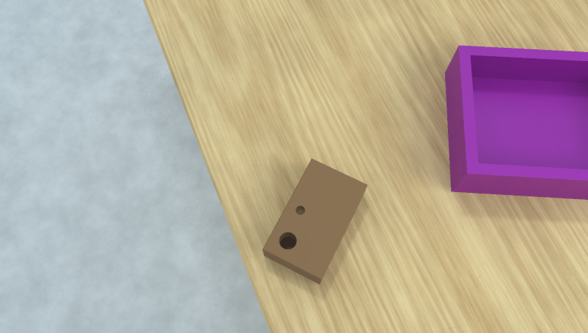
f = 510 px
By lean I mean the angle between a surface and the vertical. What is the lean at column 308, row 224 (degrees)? 90 degrees
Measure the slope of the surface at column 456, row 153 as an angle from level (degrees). 90 degrees
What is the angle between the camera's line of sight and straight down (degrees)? 21 degrees
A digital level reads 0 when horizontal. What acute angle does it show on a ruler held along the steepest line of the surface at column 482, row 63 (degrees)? 90 degrees
